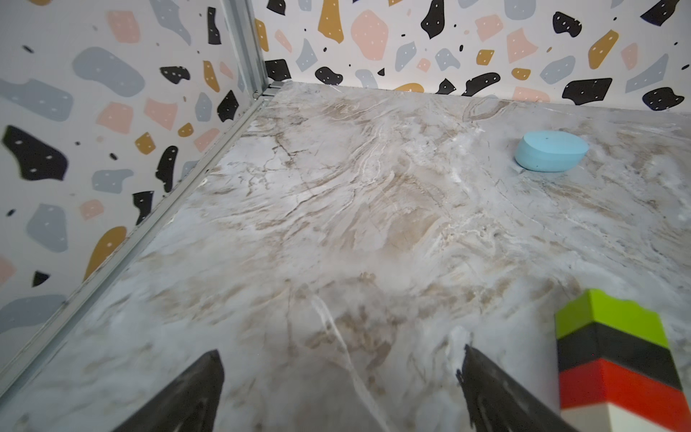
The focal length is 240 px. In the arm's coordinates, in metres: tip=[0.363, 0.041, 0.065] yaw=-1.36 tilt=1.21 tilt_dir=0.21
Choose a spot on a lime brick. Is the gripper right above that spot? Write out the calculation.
Lime brick: pixel (594, 308)
Where the gripper would land: (342, 395)
Gap right in the picture ≈ 0.145 m
Gap up in the picture ≈ 0.033 m
Picture right, in the arm's axes = (cos(yaw), sin(yaw)) = (cos(-1.36), sin(-1.36)) = (0.209, -0.978)
Picture up, in the arm's axes = (-sin(yaw), cos(yaw)) = (0.978, 0.209)
Move = gap right · picture right + gap up · picture up = 0.145 · (0.209, -0.978) + 0.033 · (0.978, 0.209) = (0.063, -0.135) m
Goal = tip + move = (0.363, 0.041) + (0.063, -0.135) = (0.426, -0.094) m
Distance to move = √(0.063² + (-0.135)²) = 0.149 m
Lined up (within 0.02 m)? 0.149 ≥ 0.02, so no
